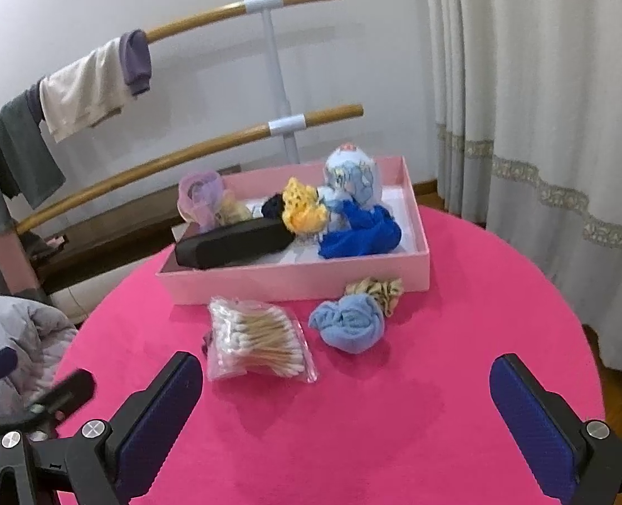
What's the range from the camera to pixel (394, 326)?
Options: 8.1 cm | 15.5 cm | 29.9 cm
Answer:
29.9 cm
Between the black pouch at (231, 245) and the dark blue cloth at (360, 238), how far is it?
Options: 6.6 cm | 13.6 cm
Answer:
13.6 cm
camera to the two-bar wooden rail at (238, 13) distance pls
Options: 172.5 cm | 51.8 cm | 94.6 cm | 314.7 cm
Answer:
94.6 cm
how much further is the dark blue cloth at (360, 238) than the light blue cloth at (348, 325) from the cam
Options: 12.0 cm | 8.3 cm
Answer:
8.3 cm
